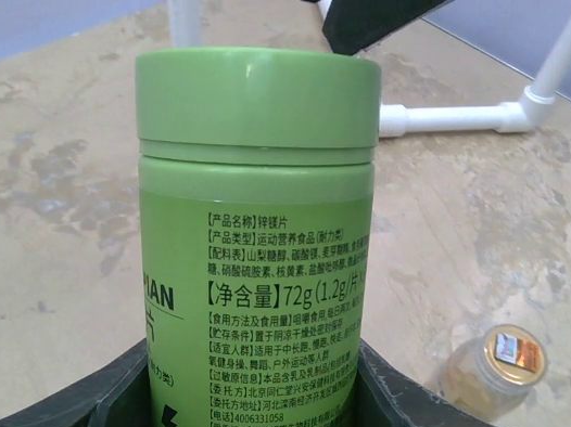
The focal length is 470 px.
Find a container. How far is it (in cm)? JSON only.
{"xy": [496, 365], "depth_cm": 27.2}
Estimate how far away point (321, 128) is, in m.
0.078
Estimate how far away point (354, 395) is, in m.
0.109
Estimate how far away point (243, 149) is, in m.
0.076
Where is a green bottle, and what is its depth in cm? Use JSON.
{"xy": [256, 116], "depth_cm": 7.5}
